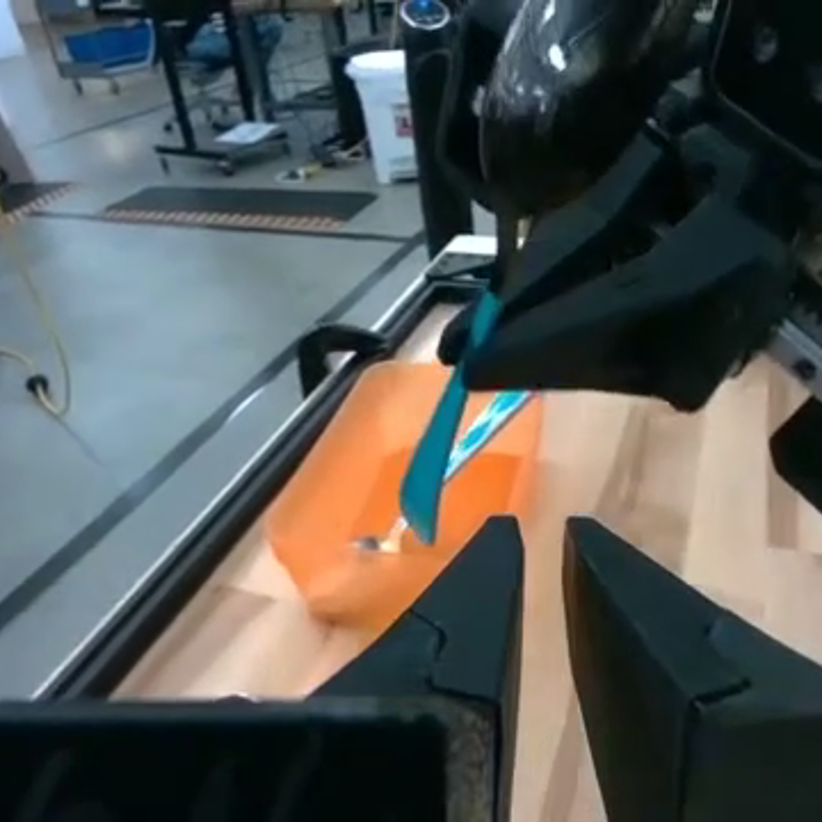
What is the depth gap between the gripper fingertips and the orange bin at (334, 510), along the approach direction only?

31.1 centimeters

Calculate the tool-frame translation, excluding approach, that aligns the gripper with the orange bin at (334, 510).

Left: 9.7 centimeters / down: 15.3 centimeters

